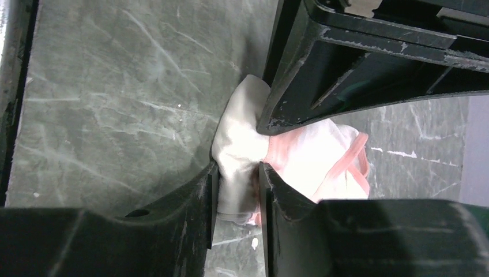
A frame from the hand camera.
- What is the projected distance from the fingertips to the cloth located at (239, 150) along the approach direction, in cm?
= 0.9
